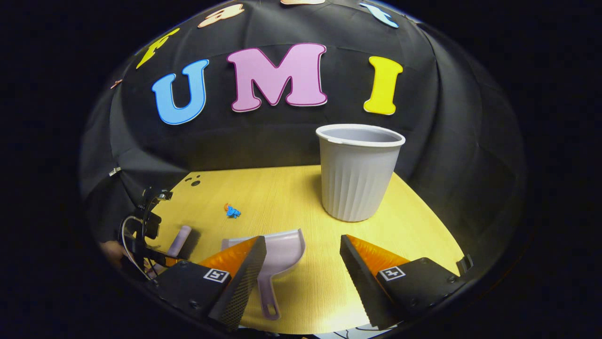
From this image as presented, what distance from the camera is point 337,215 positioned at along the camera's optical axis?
379 millimetres

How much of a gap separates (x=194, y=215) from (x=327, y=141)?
1.656 feet

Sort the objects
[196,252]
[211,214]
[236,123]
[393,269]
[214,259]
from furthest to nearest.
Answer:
[236,123]
[211,214]
[196,252]
[214,259]
[393,269]

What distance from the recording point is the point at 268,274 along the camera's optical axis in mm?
244

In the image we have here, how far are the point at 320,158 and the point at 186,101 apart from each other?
2.267 feet

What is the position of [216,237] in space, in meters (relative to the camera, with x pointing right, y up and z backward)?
(-0.240, -0.204, -0.337)

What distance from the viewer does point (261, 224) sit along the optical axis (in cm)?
39.1

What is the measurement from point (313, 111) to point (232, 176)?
1.598ft

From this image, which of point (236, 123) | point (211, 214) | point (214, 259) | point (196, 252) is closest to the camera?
point (214, 259)

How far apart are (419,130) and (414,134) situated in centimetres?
4.7

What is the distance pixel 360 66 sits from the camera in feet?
1.359

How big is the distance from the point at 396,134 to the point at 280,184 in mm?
442

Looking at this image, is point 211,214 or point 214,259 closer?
point 214,259

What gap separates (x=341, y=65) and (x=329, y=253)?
0.687 meters

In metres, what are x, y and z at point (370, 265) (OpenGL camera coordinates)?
(0.050, -0.075, -0.081)

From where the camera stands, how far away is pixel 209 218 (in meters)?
0.403

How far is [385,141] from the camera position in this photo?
1.212 ft

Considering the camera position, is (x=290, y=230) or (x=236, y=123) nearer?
(x=290, y=230)

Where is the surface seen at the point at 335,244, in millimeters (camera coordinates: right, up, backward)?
(80, -191, -314)

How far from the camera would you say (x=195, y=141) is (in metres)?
0.577

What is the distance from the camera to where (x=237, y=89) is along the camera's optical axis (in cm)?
45.0

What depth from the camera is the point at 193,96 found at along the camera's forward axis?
16.66 inches
